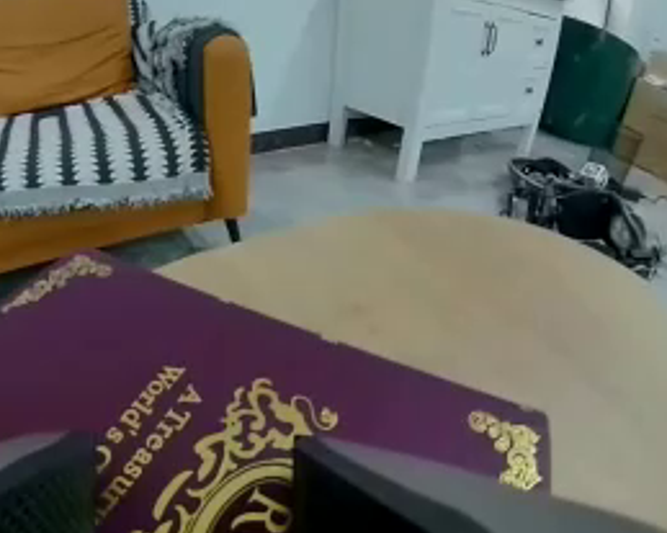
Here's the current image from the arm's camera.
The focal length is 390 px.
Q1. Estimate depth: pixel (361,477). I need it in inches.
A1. 3.0 inches

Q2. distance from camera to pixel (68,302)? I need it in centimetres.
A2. 11.4 centimetres

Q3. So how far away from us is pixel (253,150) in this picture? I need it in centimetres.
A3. 156.4 centimetres

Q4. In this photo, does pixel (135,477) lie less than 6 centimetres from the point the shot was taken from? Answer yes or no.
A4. no

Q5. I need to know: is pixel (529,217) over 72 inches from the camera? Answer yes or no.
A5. no

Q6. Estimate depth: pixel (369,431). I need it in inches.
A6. 4.5 inches

